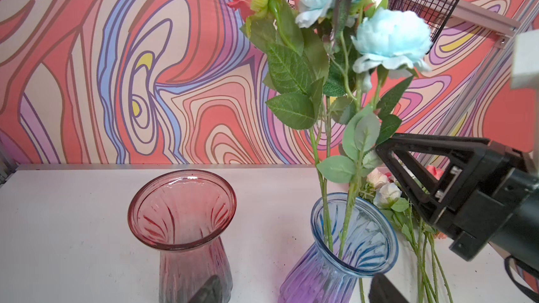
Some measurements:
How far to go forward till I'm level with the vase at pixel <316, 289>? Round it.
5 inches
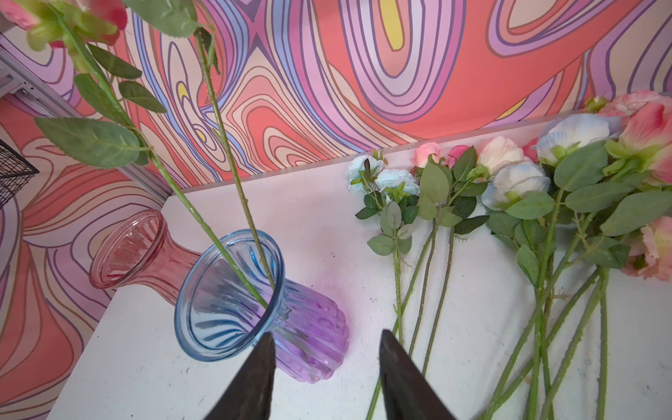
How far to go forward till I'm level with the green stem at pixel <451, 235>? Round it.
10 inches
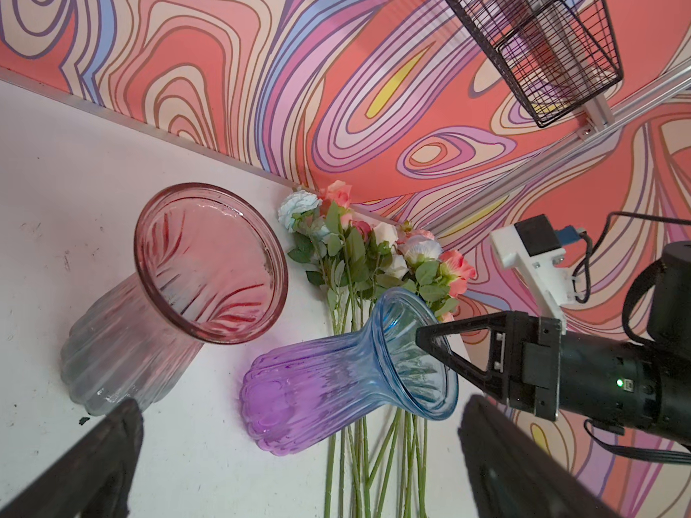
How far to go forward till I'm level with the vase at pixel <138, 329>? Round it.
4 inches
